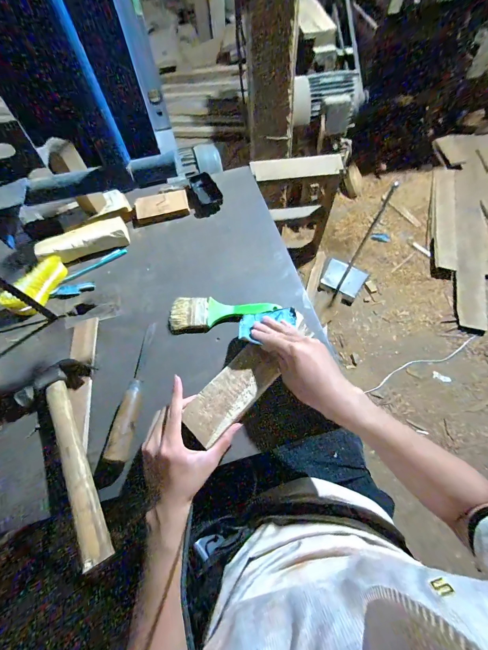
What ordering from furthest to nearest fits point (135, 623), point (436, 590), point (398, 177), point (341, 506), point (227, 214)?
point (398, 177) > point (227, 214) > point (341, 506) > point (135, 623) > point (436, 590)

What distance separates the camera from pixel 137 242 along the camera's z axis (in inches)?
23.41

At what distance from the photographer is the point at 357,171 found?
5.316ft

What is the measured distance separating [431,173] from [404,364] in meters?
1.16

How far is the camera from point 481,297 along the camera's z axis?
4.535ft

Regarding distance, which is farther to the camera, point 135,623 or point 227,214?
point 227,214

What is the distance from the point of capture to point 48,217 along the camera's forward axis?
617 millimetres

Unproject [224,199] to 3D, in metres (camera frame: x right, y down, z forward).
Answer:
(-0.046, -0.292, 0.644)

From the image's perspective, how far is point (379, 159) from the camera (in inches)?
62.32

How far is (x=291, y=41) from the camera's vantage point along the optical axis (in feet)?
2.78

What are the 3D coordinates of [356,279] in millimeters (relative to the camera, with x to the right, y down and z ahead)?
(593, -237, 1447)

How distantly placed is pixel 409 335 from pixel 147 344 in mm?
1286

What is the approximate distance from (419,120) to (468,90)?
0.44 metres

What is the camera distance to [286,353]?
36.8 cm

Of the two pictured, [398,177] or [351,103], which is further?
[398,177]

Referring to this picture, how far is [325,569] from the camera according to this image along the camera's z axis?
346 millimetres

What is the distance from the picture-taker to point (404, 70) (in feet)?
4.14

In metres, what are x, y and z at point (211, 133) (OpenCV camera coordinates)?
(-0.269, -1.604, 2.306)

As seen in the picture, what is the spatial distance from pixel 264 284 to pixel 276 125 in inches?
34.03

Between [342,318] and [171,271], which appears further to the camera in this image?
[342,318]

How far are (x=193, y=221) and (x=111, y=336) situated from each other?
318 millimetres

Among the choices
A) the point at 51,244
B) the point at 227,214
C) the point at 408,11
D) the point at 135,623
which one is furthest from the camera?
the point at 408,11

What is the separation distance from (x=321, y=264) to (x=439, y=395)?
0.81 metres
